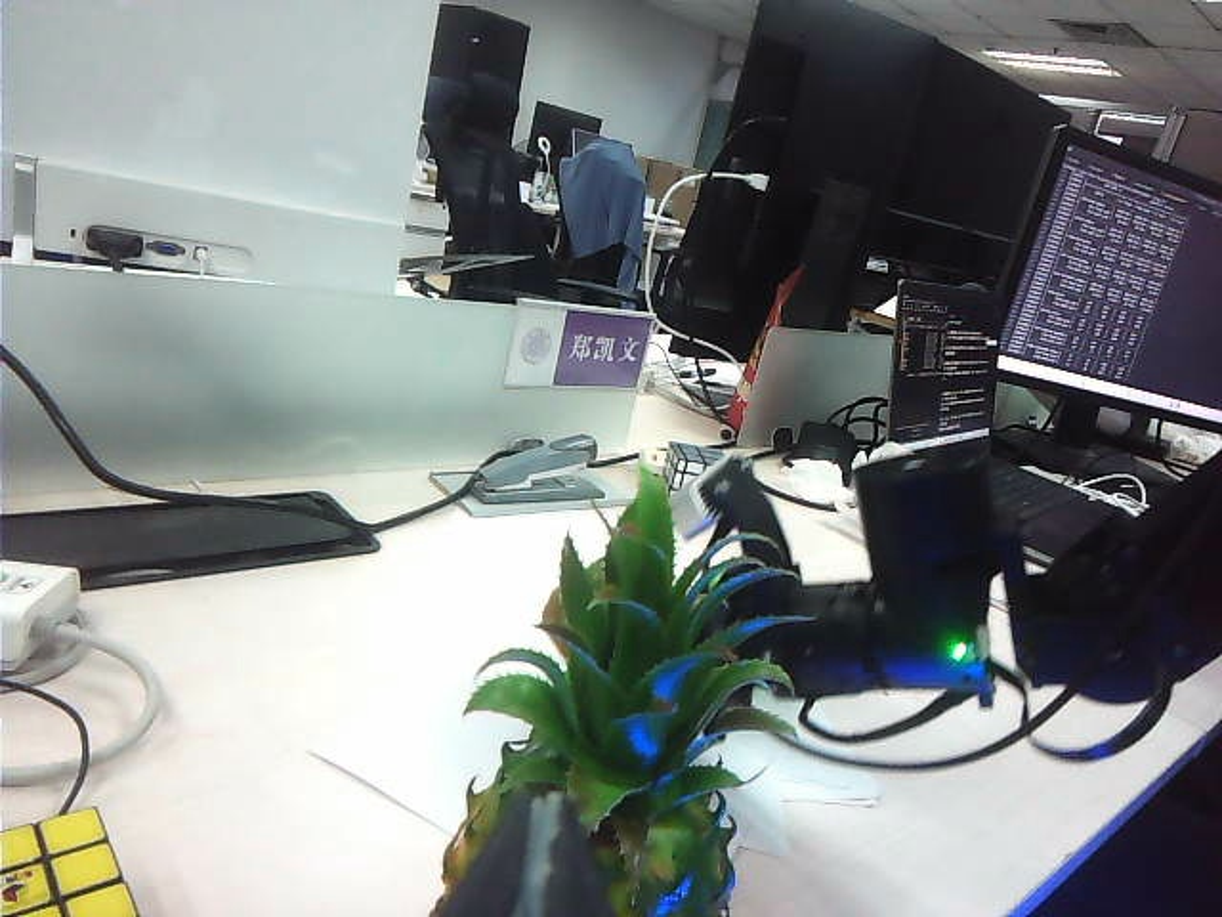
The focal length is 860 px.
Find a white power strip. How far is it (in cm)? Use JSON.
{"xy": [41, 593], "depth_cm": 44.3}
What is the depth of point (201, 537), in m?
0.608
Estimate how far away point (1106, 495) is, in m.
1.276
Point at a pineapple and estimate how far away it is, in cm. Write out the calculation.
Location: (625, 711)
Endpoints: (512, 673), (774, 716)
Apparent size = sqrt((774 - 512)^2 + (716 - 673)^2) = 266 px
Physical size: about 8.4 cm
Distance from the camera = focal length * physical size / apparent size = 860 * 8.4 / 266 = 27.2 cm
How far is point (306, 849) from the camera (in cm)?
38.6
